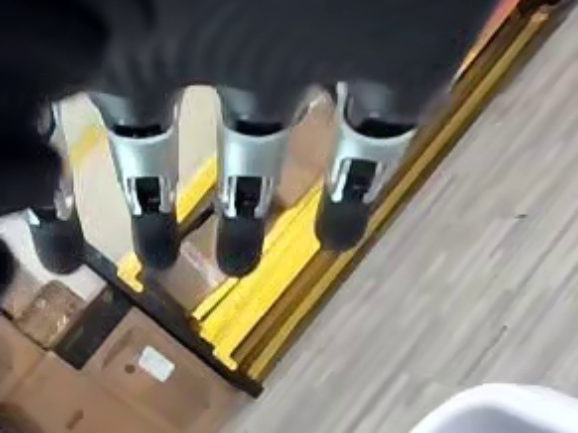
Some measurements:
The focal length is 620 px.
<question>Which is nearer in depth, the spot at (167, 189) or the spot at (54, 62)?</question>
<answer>spot at (54, 62)</answer>
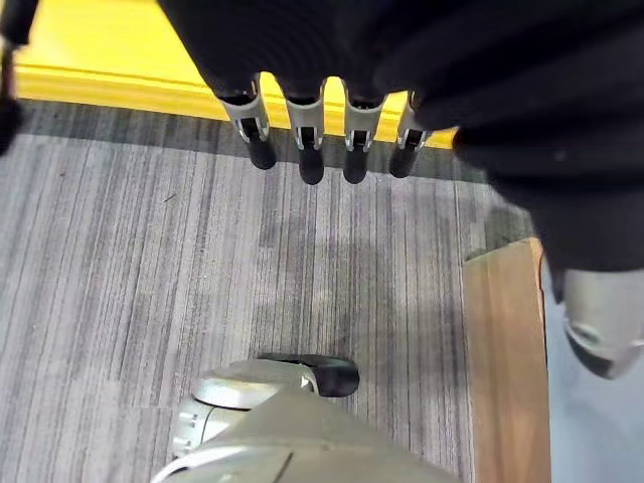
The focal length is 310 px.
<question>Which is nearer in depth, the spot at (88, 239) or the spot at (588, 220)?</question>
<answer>spot at (588, 220)</answer>
